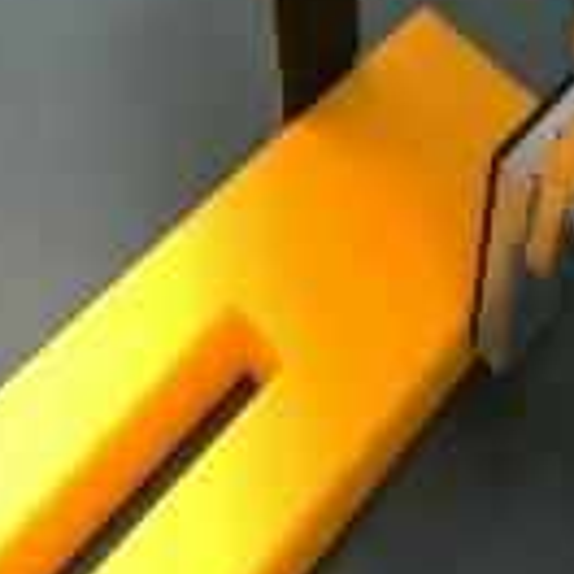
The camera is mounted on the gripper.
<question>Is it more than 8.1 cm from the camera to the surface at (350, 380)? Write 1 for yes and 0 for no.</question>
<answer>1</answer>
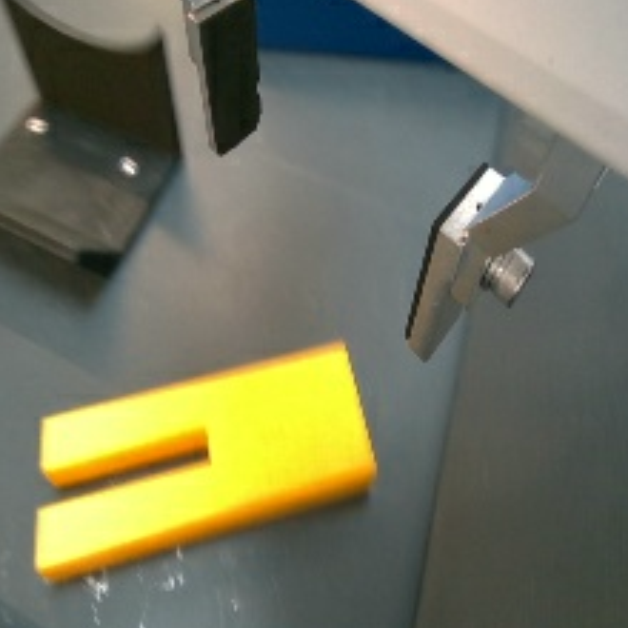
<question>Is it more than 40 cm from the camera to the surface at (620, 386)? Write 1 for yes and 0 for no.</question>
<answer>0</answer>
